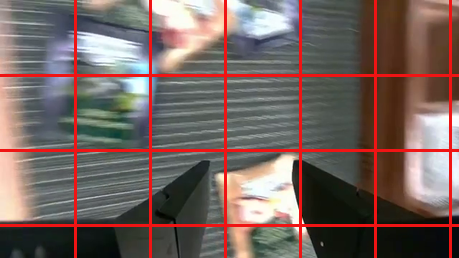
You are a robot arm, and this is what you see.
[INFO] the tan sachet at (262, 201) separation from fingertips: 3 inches.
